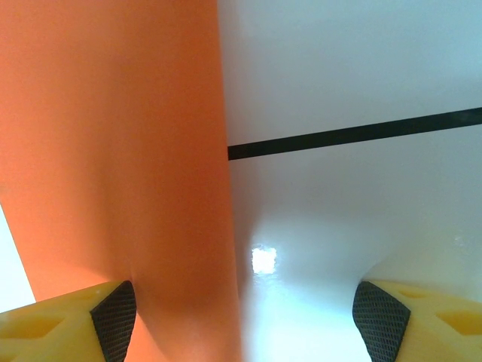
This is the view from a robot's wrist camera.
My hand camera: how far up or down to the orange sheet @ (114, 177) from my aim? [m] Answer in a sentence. I'd say 0.035 m up.
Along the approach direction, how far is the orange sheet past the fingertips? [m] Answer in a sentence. It's 0.011 m.
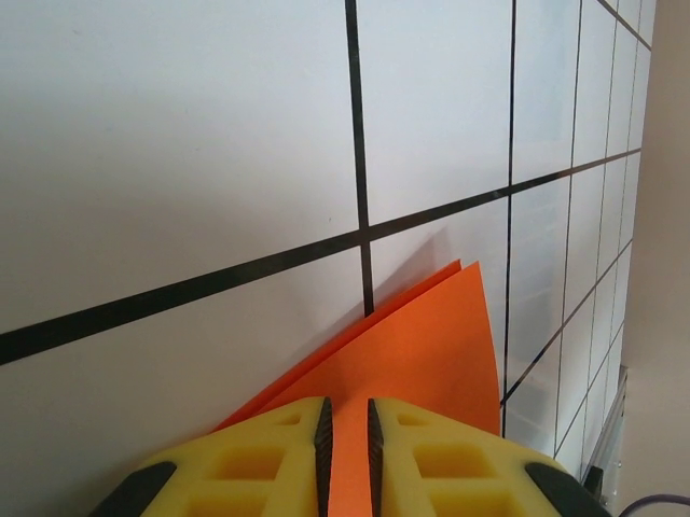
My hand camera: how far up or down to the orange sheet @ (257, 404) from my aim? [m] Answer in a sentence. I'd say 0.007 m up.
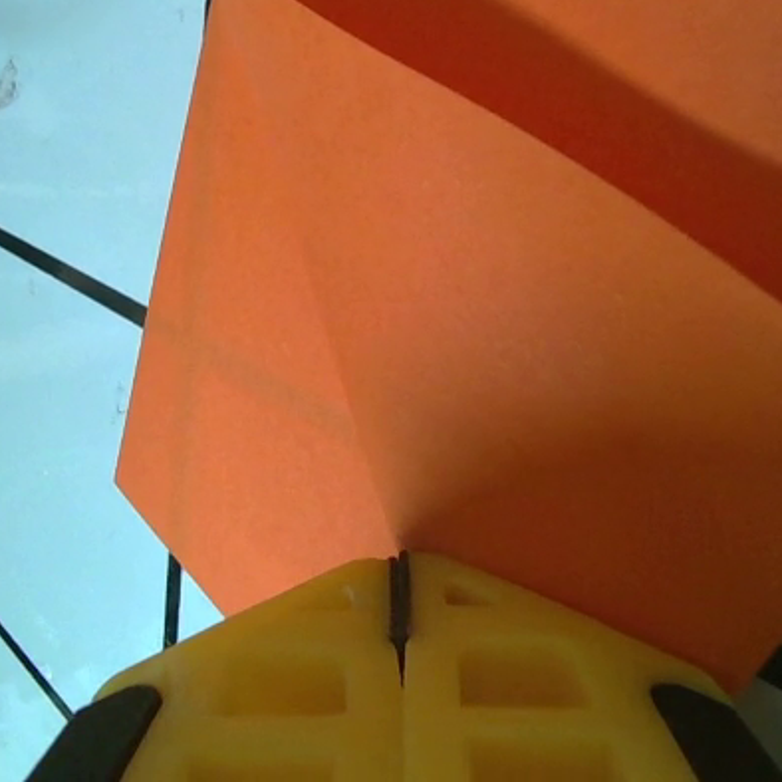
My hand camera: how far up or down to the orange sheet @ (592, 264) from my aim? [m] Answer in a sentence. I'd say 0.045 m up.
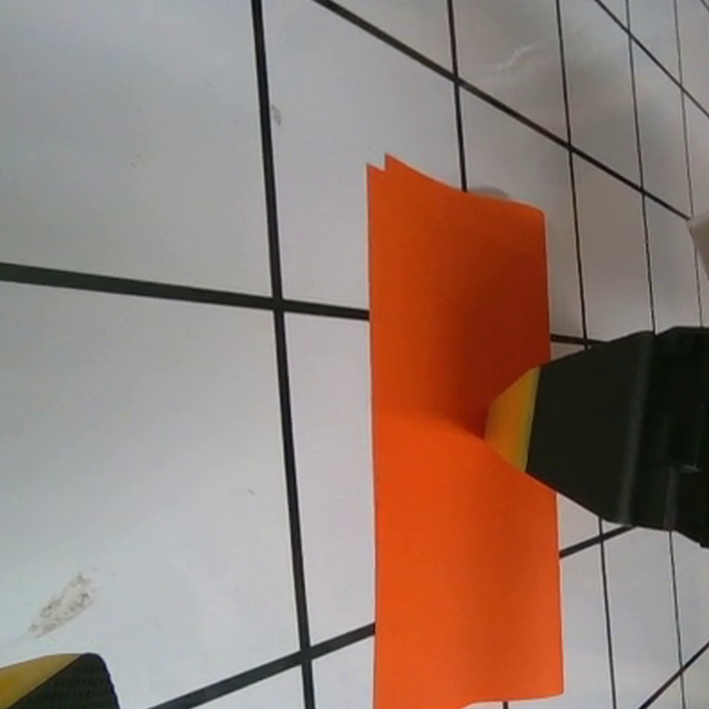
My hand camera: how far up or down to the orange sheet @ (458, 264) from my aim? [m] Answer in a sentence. I'd say 0.007 m up.
